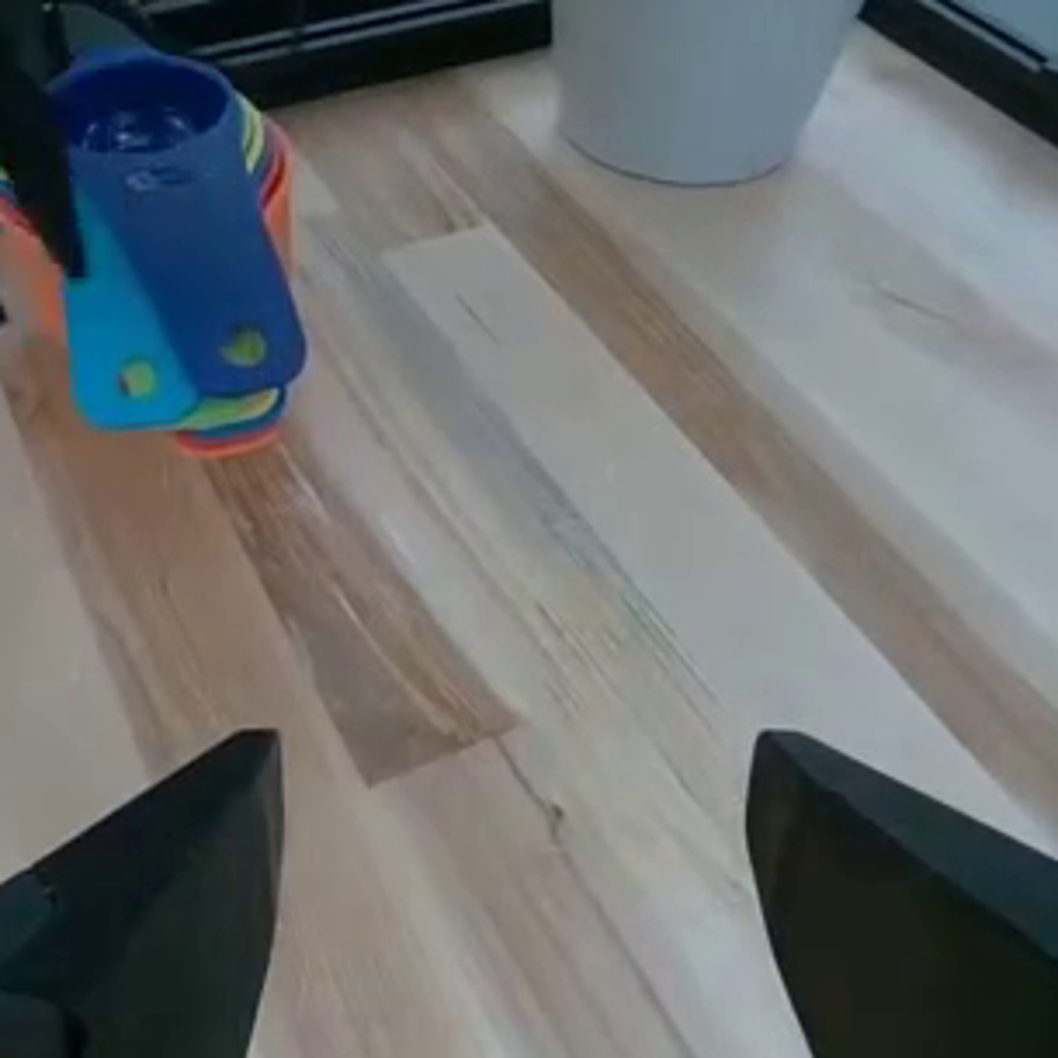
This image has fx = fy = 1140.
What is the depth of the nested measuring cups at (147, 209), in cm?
27.1
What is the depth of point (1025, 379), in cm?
35.1
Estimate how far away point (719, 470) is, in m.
0.324
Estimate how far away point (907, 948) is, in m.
0.079
